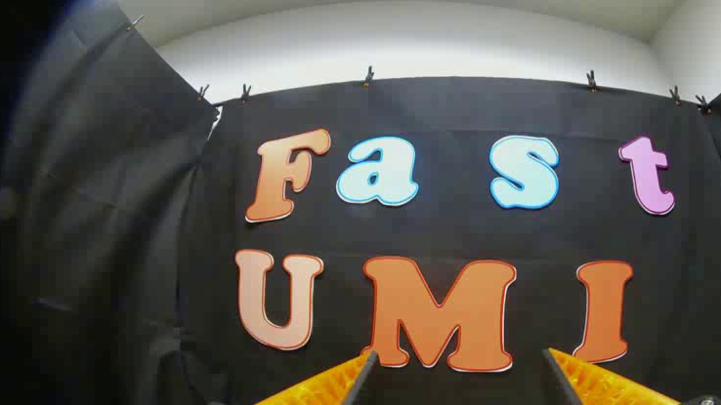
nearer the camera, the spot at (596, 55) or the spot at (231, 120) = the spot at (231, 120)
more distant: the spot at (556, 0) or the spot at (453, 221) = the spot at (556, 0)
the spot at (478, 51) vs the spot at (360, 190) farther = the spot at (478, 51)
depth reading for the spot at (233, 120) = 3.9 feet
the spot at (478, 51) / the spot at (360, 190) distance = 5.4 feet
Euclidean the spot at (556, 0)–the spot at (596, 55) = 2.1 feet
